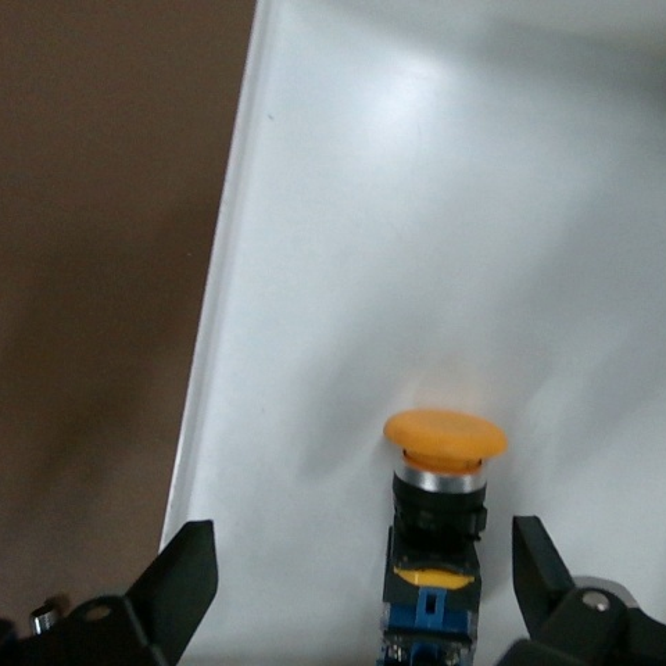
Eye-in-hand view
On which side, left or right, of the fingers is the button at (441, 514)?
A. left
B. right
B
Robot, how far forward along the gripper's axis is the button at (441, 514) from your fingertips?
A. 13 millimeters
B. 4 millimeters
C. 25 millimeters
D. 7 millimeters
C
